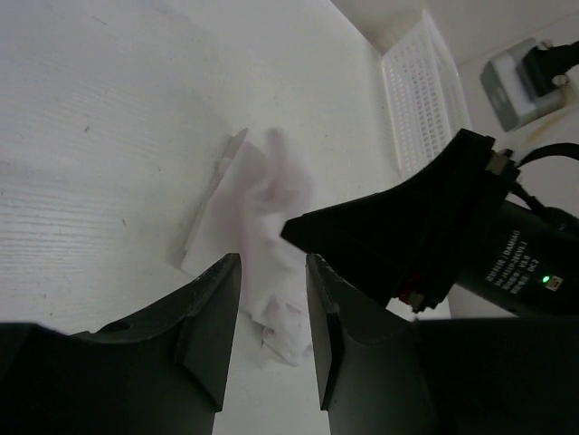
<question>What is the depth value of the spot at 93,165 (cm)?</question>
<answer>The spot at 93,165 sits about 22.5 cm away.</answer>
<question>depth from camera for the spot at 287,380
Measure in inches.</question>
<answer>Close to 12.6 in.</answer>
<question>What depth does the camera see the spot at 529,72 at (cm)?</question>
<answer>Close to 17.7 cm.</answer>
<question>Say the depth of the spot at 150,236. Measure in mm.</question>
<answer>It's 245 mm away.</answer>
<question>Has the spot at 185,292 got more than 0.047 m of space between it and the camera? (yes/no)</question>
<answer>yes</answer>
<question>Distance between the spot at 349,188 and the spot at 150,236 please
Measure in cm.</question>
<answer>roughly 31.0 cm</answer>
